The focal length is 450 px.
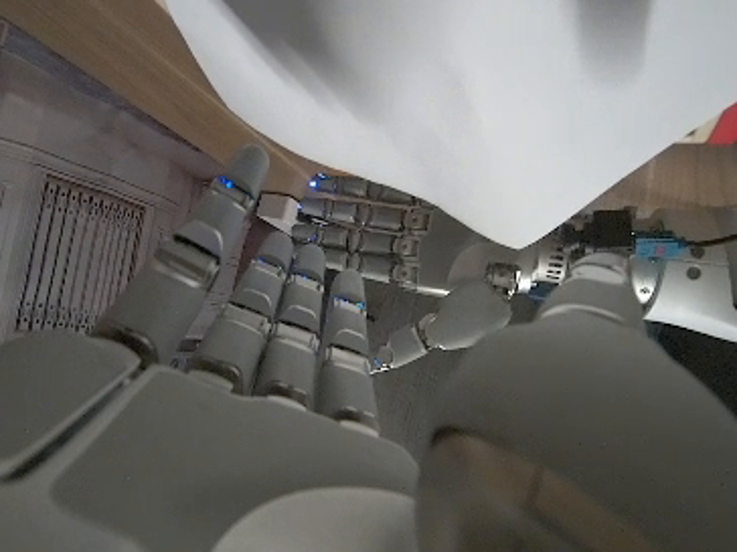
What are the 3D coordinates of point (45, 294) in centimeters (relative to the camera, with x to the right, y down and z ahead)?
(-41.6, 2.3, 57.1)

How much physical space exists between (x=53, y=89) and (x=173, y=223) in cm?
22.2

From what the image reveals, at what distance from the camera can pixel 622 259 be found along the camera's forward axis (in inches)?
13.07

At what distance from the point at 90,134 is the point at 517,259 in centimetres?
56.8

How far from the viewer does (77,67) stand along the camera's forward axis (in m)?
0.567

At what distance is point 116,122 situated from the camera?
2.049ft

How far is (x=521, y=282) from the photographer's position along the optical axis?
1.101ft

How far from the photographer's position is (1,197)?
0.524 meters

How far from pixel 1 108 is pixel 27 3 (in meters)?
0.120

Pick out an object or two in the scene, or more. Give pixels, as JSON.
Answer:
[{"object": "paper", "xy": [519, 59]}]

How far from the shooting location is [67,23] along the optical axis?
470 mm

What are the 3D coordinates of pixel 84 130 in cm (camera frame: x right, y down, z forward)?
(-37.3, -17.5, 59.0)

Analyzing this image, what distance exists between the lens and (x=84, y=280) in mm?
609

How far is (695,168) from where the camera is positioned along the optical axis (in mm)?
395
